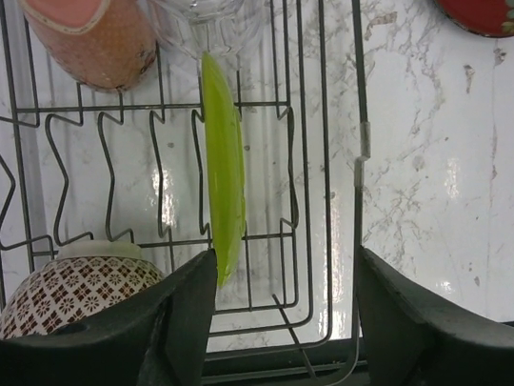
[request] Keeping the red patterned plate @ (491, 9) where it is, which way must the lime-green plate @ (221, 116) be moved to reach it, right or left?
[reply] right
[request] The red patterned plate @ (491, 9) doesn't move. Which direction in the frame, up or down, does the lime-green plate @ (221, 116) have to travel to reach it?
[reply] up
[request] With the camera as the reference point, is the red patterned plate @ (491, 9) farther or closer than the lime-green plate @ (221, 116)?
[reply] farther
